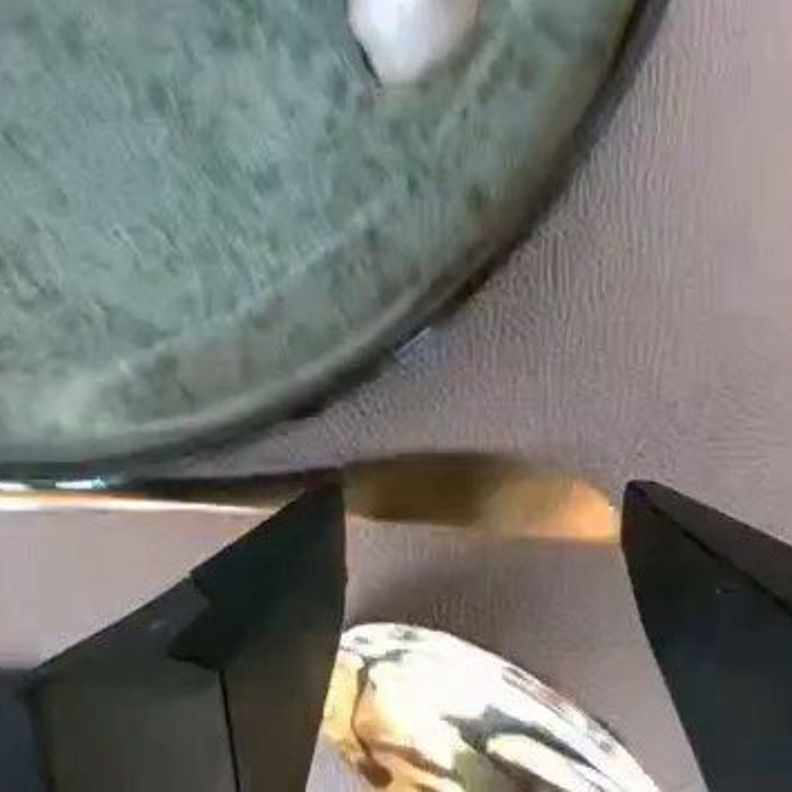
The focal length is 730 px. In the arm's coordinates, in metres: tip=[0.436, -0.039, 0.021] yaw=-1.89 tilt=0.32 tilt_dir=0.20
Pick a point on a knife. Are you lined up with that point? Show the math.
Knife: at (52, 491)
Going straight down, the gripper lands at: (504, 481)
Offset right in the picture ≈ -0.089 m
Offset up in the picture ≈ -0.005 m
Picture right, in the arm's axes = (cos(yaw), sin(yaw)) = (cos(-1.89), sin(-1.89)) = (-0.314, -0.949)
Picture up, in the arm's axes = (-sin(yaw), cos(yaw)) = (0.949, -0.314)
Move = offset right × picture right + offset up × picture up = -0.089 × (-0.314, -0.949) + (-0.005) × (0.949, -0.314) = (0.023, 0.086) m
Target = tip + move = (0.436, -0.039) + (0.023, 0.086) = (0.459, 0.047) m
Length of the move = √(0.023² + 0.086²) = 0.089 m
Lined up (within 0.02 m)? 0.089 ≥ 0.02, so no
